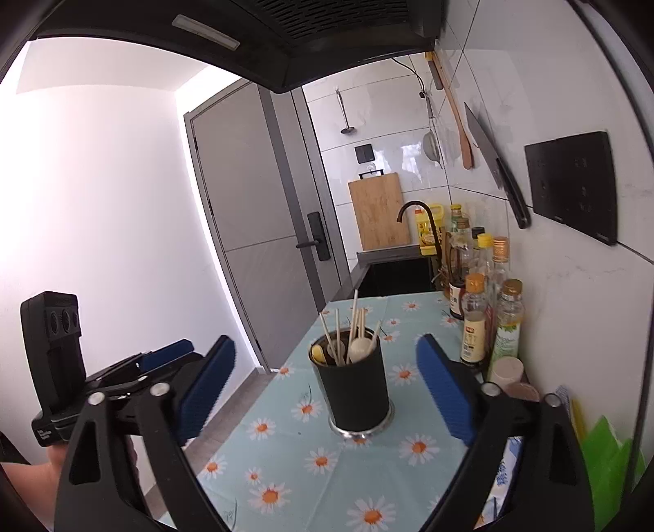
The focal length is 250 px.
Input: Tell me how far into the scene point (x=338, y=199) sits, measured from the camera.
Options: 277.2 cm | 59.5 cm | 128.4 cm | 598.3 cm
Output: 128.4 cm
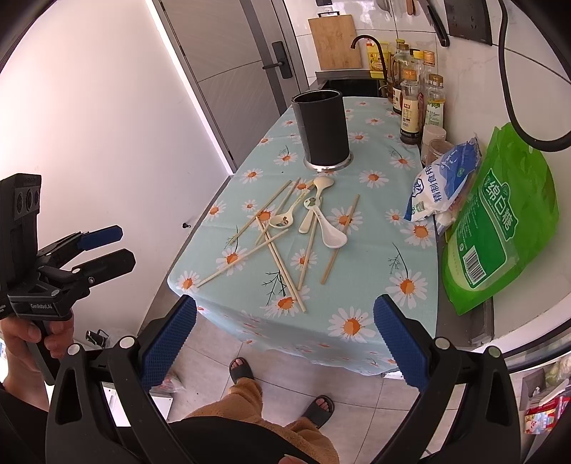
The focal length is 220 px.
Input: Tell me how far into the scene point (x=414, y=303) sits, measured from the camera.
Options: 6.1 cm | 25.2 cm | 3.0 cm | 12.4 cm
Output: 25.2 cm
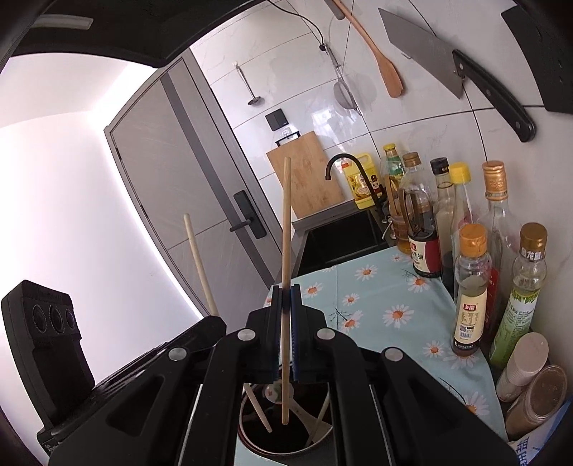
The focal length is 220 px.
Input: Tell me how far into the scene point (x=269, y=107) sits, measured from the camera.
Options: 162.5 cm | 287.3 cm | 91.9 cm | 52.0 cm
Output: 91.9 cm
